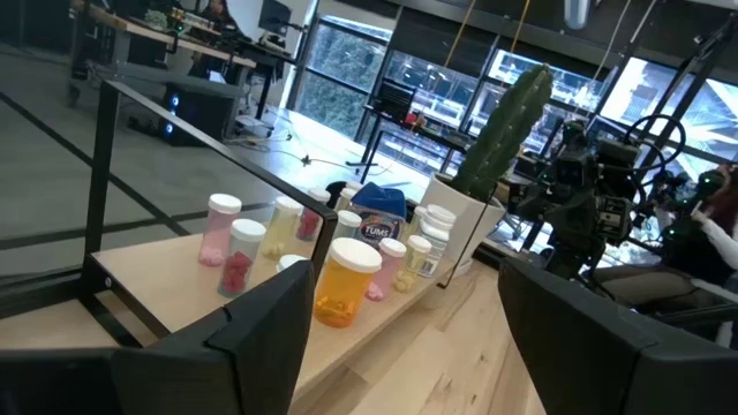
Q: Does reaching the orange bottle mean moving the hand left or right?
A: left
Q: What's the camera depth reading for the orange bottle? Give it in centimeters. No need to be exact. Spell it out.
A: thirty-one centimetres
